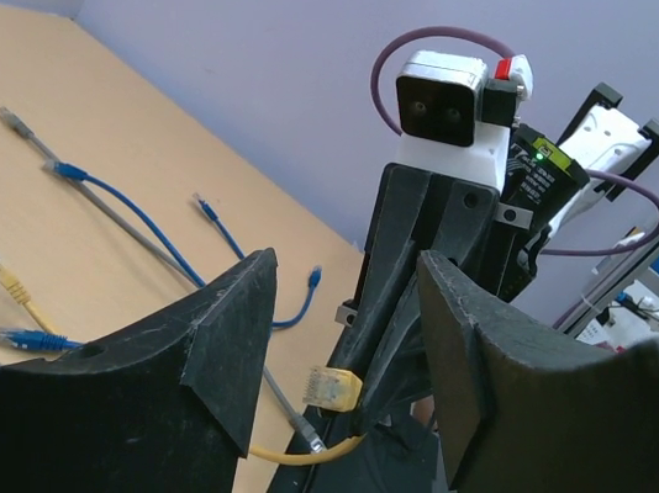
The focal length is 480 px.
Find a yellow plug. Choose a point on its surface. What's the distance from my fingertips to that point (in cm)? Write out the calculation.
Where the fingertips would meet: pixel (346, 256), depth ~ 14.9 cm
Yellow plug: pixel (332, 388), depth ~ 17.6 cm
Ahead = object depth - fingertip depth = 17.6 - 14.9 = 2.7 cm
Right of the fingertips ~ -0.6 cm
Down from the fingertips ~ 5.1 cm
Distance = sqrt(ahead**2 + right**2 + down**2) = sqrt(2.7**2 + (-0.6)**2 + 5.1**2) = 5.8 cm
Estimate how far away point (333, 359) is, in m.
0.195
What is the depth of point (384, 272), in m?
0.218
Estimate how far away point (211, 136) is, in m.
0.821
